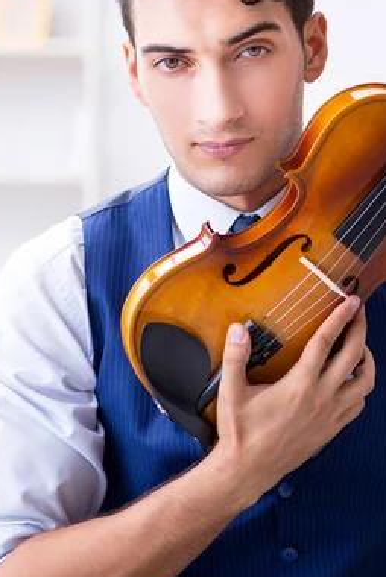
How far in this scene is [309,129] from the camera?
129 centimetres

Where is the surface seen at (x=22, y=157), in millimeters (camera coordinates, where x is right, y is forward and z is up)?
(-661, 4670, 508)

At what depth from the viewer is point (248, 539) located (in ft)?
4.50

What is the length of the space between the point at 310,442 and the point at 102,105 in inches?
143

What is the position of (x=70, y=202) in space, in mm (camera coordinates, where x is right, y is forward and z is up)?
(-480, 4733, 337)

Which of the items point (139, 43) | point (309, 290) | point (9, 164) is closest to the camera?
point (309, 290)

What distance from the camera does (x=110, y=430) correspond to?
1433mm

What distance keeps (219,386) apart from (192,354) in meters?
0.04

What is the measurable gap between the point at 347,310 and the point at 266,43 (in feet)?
1.26

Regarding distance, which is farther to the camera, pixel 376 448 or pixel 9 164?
pixel 9 164

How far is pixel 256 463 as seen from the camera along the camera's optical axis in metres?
1.20

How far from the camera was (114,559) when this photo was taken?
1260 mm

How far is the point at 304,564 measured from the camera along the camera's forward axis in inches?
53.5

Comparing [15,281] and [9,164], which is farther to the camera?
[9,164]

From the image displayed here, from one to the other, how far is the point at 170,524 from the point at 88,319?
30 cm

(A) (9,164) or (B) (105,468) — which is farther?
(A) (9,164)

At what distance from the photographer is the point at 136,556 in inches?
49.5

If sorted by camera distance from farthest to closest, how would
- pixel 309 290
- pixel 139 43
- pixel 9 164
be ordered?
1. pixel 9 164
2. pixel 139 43
3. pixel 309 290

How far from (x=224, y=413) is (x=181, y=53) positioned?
0.44m

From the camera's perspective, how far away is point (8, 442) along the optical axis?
1.37m

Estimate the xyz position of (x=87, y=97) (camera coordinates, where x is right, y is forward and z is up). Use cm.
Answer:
(-39, 448, 71)

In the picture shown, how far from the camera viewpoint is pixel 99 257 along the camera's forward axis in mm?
1461

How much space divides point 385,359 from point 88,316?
1.18 feet
